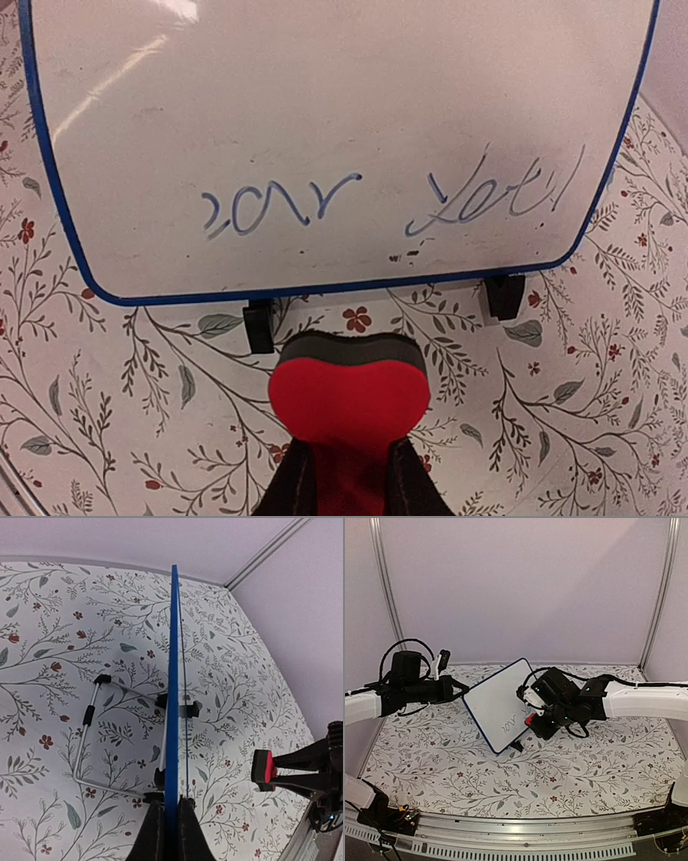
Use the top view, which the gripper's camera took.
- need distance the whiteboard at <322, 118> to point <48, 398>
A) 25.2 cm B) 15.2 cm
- A
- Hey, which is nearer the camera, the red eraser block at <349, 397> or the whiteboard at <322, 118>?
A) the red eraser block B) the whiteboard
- A
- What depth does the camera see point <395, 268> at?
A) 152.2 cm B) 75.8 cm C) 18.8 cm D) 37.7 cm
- C
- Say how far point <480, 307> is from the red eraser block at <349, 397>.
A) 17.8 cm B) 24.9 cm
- A
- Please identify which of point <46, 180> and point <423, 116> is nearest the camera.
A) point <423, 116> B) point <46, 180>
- A
